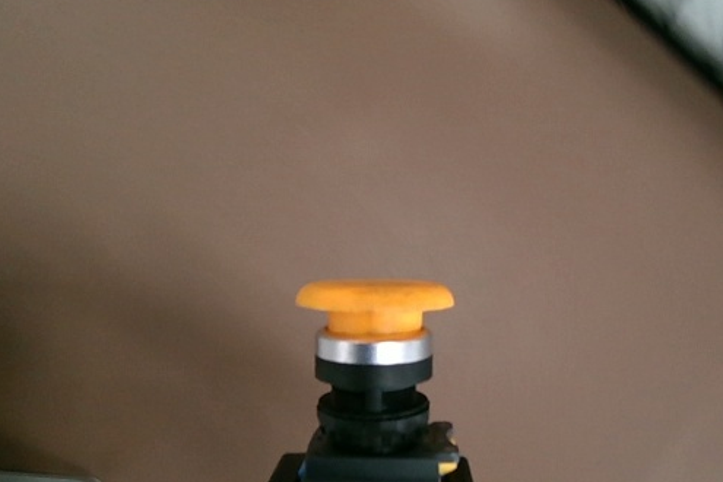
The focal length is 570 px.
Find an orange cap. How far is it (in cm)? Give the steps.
Pixel: (364, 307)
Edges: (311, 308), (443, 308)
Size in the image = 443 - 311 = 132 px
True size: about 3.5 cm
Depth = focal length * true size / size in the image = 570 * 3.5 / 132 = 15.1 cm
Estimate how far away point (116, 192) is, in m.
0.456
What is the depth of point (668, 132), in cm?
51.9
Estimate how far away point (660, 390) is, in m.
0.521
